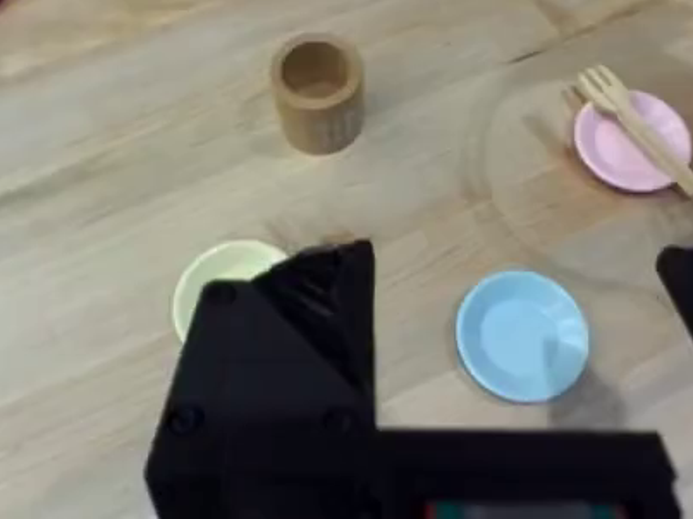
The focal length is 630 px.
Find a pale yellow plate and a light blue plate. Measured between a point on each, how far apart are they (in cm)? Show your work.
Pale yellow plate: pixel (238, 260), depth ≈ 39.1 cm
Light blue plate: pixel (521, 329), depth ≈ 38.0 cm
Gap across the image ≈ 18.0 cm
Depth gap = 39.1 - 38.0 = 1.1 cm
Total distance = sqrt(gap across the image^2 + depth gap^2) = sqrt(18.0^2 + 1.1^2) = 18.0 cm
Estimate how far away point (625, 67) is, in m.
0.464
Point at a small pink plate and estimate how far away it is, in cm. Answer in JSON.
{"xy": [613, 157], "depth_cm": 43.0}
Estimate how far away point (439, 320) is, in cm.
38.7
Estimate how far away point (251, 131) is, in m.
0.436
